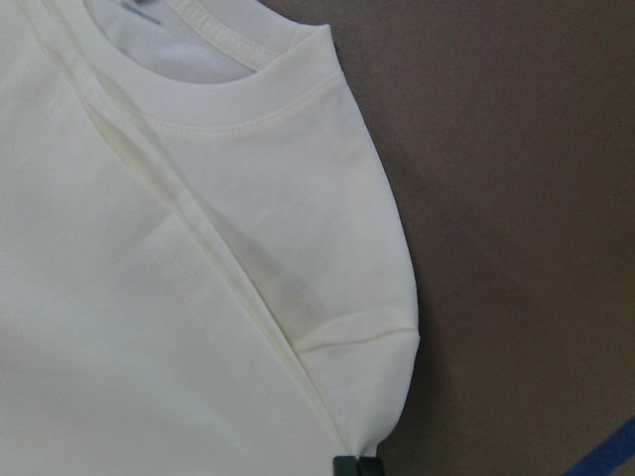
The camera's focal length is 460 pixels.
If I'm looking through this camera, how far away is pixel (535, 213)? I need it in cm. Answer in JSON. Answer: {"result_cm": 18.4}
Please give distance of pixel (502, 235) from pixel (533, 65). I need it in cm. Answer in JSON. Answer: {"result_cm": 7.1}
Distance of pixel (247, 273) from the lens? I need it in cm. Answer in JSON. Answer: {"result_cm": 20.0}
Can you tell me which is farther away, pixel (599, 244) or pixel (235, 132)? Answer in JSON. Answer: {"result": "pixel (235, 132)"}
